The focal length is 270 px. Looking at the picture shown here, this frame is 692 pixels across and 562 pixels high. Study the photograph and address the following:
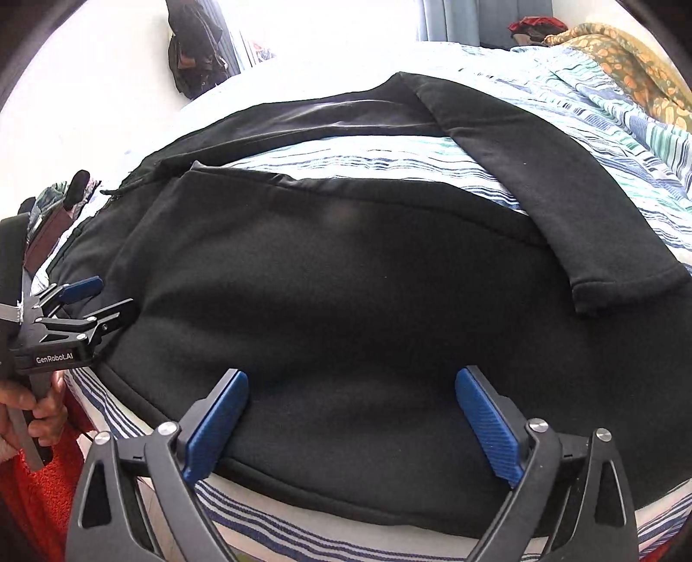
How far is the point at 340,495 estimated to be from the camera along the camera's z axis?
0.248 feet

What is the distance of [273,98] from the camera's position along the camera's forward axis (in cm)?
43.0

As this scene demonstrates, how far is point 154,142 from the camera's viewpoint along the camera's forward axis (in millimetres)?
543

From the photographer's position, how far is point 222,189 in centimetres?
17.4

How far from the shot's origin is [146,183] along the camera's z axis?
256 mm

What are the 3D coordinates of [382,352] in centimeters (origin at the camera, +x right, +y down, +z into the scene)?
(1.3, 2.2, 10.6)

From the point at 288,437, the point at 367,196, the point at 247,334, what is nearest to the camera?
the point at 288,437

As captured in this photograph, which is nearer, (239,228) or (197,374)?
(197,374)

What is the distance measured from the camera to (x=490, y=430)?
0.243ft

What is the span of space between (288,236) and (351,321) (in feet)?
0.212

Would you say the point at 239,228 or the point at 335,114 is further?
the point at 335,114

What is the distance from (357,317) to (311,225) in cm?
6.6

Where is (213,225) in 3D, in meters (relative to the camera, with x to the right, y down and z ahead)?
(-0.093, -0.049, 0.160)

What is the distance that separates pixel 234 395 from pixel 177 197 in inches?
7.39

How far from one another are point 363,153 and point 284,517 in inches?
9.50

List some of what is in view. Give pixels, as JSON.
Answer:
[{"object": "orange patterned blanket", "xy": [627, 65]}]

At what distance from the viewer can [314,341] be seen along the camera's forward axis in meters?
0.110

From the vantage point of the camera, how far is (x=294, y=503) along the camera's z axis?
77 mm
